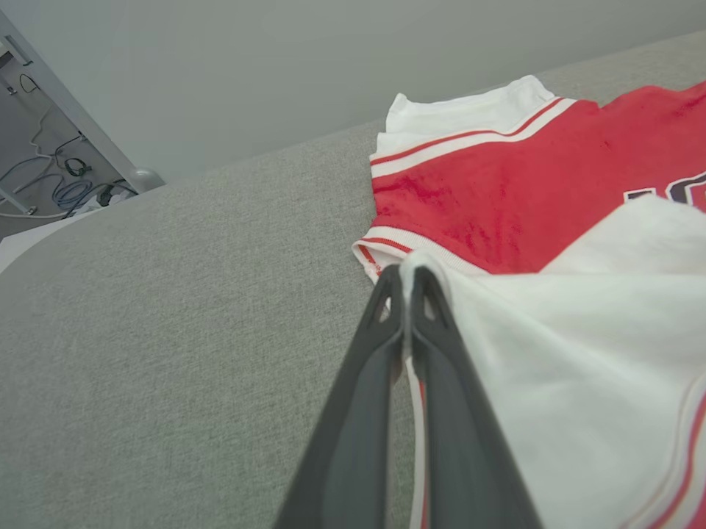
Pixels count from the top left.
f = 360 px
Check the photo: how much farther is the spot at (50, 311) than the spot at (144, 417)? (in centimetres)

7.4

Which of the spot at (79, 334) and the spot at (6, 84) is at the greater distance from the camera?

spot at (6, 84)

Check whether the spot at (56, 486) lies at a greater depth than the spot at (33, 176).

No

What depth would a depth sensor at the camera report for the spot at (79, 497)? (in centimetres)

17.7

How far is the spot at (144, 417) from the spot at (6, 84)? (in centimetres)

281.2

Next, the distance between the spot at (33, 176) and the spot at (79, 334). (in centimetres)

142.2

